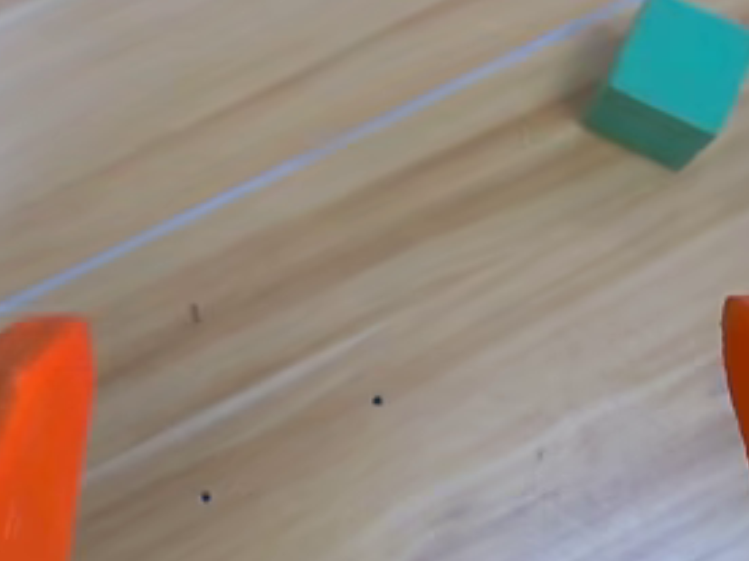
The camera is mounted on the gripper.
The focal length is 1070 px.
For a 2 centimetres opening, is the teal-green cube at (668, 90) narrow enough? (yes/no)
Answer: no
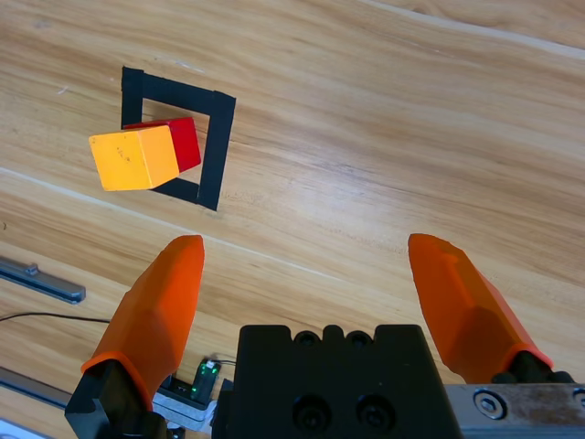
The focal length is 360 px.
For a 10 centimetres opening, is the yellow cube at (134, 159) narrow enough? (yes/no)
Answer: yes
